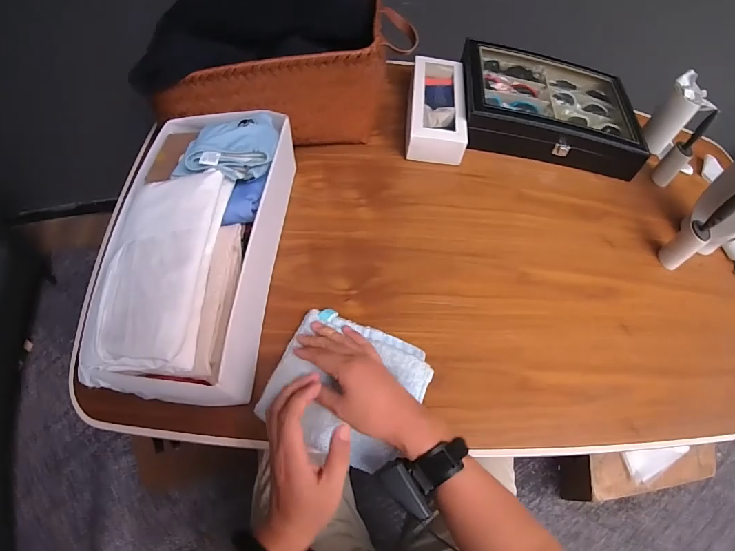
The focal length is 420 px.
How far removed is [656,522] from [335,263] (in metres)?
1.41

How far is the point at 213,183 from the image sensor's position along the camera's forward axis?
1.595 ft

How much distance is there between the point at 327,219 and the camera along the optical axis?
24.98 inches

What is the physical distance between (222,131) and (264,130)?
0.06m

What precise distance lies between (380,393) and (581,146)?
546 mm

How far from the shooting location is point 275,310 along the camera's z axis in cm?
55.9

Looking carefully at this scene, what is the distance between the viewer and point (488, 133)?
0.67 metres

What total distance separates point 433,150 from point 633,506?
1303 millimetres

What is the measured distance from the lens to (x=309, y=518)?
356 mm

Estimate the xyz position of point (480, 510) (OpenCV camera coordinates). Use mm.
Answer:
(104, 224, 350)

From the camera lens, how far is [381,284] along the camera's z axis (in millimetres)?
581

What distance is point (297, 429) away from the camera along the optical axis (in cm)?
36.6

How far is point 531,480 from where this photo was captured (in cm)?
108.8

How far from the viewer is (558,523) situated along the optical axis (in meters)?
1.05

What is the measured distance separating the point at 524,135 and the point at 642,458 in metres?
0.95

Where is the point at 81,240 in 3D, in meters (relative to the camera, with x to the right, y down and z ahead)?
(-1.260, -0.209, 1.545)

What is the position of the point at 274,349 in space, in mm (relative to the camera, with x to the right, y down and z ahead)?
(-122, 92, 537)
